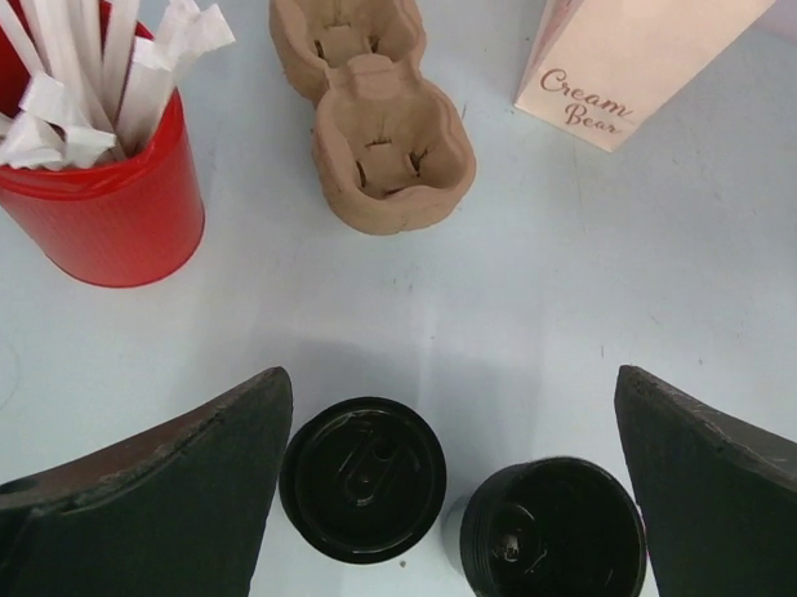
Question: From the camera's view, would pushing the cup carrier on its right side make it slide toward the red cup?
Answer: yes

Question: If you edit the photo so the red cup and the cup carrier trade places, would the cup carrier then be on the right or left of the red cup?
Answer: left

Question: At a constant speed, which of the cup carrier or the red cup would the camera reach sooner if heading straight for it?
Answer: the red cup

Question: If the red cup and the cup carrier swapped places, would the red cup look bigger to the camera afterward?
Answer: no

